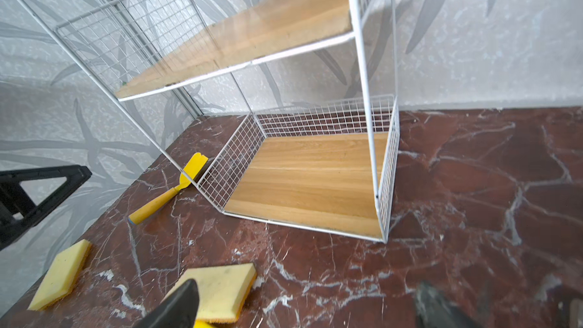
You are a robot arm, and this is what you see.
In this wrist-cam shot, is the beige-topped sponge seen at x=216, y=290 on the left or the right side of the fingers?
left

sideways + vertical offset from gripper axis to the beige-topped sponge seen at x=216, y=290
0.113 m to the left and 0.184 m down

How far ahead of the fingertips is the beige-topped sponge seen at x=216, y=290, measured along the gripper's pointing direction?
0.130 m

